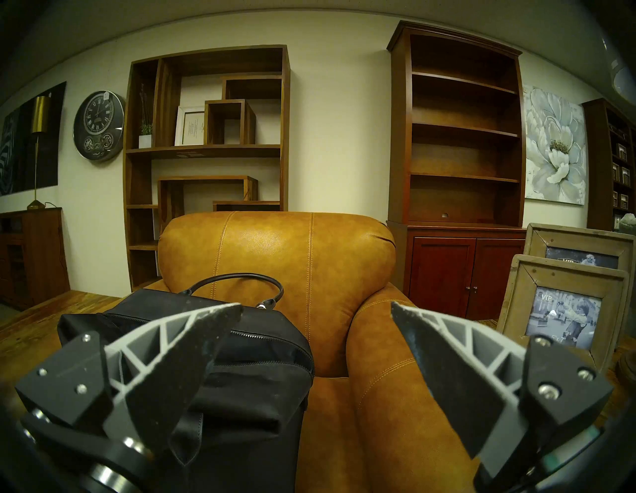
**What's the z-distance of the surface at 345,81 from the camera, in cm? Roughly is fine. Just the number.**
168

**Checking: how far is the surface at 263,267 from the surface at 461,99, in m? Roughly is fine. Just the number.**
1.96

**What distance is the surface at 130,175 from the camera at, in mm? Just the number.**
1541

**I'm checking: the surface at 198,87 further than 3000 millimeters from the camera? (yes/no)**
No

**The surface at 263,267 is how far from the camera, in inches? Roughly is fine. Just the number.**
29

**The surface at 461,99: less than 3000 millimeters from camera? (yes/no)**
Yes

